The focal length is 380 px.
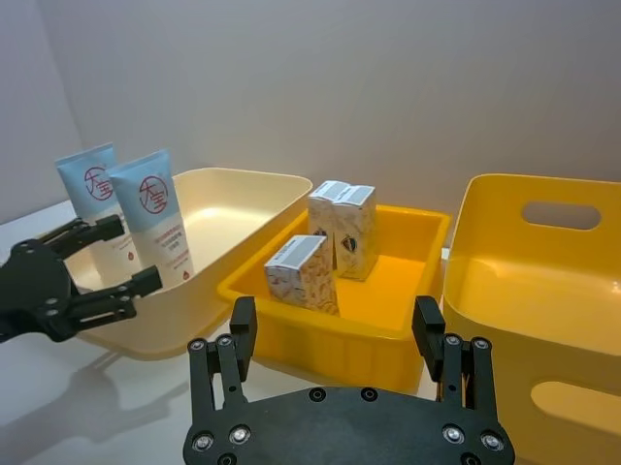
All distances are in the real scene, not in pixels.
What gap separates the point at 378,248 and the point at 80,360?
36.7 cm

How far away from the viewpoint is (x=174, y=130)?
0.681 meters

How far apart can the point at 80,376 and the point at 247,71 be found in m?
0.449

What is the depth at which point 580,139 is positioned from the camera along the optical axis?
41.8 cm

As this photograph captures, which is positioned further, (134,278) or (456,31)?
(456,31)

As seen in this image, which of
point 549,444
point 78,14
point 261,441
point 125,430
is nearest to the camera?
point 261,441

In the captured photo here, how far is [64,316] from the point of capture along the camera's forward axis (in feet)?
0.792

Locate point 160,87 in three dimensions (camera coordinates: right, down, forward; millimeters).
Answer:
(-260, -250, 651)

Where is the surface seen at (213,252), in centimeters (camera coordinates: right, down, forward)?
(-14.4, 2.9, 56.1)

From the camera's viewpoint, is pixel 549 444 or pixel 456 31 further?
pixel 456 31

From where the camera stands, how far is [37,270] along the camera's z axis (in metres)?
0.263

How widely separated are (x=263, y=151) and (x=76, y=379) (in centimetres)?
40.1

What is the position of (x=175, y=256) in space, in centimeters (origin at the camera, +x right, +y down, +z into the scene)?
(-14.5, 2.5, 40.3)

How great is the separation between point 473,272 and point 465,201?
12.3cm

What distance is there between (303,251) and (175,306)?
0.130 meters

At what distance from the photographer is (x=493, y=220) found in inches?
18.57

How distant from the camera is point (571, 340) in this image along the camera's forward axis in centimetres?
37.1

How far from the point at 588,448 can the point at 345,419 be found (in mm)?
212

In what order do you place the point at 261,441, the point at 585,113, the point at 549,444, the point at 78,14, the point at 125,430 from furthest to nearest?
the point at 78,14, the point at 585,113, the point at 125,430, the point at 549,444, the point at 261,441

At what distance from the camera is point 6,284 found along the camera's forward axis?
0.827 feet

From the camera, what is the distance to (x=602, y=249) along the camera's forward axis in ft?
1.423

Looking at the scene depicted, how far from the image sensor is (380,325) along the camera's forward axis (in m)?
0.396

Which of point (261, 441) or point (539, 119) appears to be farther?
point (539, 119)
